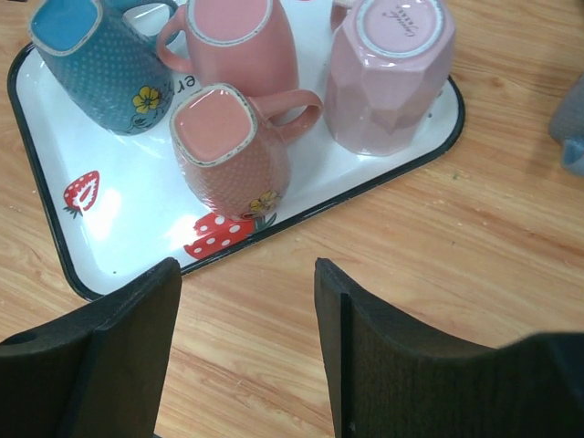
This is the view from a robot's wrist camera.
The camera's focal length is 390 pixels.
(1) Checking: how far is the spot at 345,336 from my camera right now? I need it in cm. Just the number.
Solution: 9.5
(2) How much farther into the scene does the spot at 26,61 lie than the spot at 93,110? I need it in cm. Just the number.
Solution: 5.4
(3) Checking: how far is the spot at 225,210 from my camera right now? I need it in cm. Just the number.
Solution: 28.7
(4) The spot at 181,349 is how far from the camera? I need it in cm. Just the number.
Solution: 31.4
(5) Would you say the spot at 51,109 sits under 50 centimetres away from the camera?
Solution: Yes.
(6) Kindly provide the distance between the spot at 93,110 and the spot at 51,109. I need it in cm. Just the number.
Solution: 9.2
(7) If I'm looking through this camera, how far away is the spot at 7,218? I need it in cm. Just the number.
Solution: 34.2
